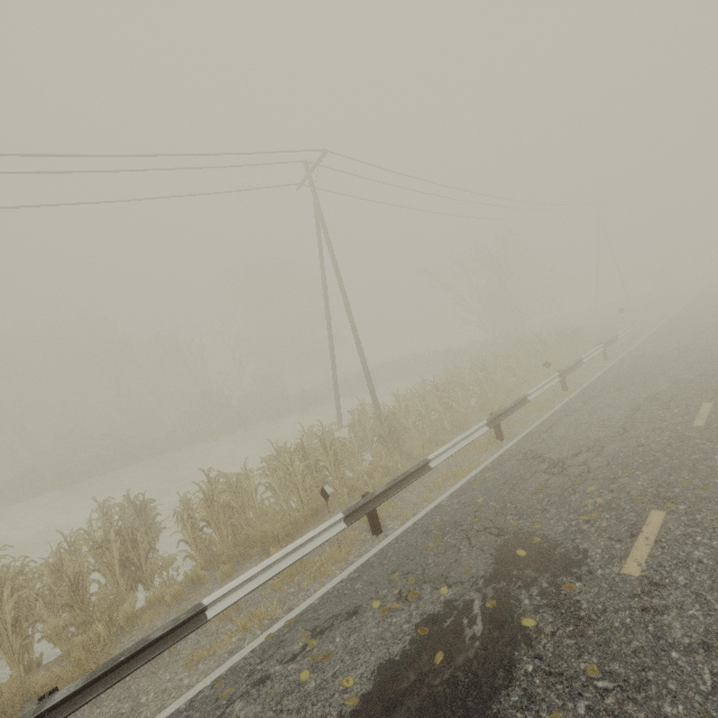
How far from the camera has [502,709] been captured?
324cm

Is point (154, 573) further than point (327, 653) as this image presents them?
Yes

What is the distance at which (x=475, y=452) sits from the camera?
1013 centimetres

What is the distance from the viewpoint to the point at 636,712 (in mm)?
2939

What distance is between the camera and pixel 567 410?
35.9 ft

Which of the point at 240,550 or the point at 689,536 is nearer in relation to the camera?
the point at 689,536

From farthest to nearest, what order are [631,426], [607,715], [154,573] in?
1. [631,426]
2. [154,573]
3. [607,715]

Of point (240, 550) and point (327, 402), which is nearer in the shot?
point (240, 550)

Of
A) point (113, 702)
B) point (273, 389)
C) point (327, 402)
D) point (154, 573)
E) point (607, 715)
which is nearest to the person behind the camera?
point (607, 715)

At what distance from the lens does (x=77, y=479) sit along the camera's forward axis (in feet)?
82.2

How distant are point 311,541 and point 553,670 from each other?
382cm

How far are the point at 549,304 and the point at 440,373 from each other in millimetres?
24615

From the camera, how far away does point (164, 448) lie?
95.9ft

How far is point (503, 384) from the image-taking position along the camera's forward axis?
15.5 metres

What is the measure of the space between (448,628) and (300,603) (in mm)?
2645

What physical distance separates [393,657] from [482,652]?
1.01 m

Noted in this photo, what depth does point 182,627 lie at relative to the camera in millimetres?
4867

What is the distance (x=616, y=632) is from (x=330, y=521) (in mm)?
4160

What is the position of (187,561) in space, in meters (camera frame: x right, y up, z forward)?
(-4.39, -5.20, 9.22)

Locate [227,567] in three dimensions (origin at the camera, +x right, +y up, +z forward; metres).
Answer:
(-2.69, -4.25, 7.32)

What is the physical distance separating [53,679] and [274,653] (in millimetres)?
3830
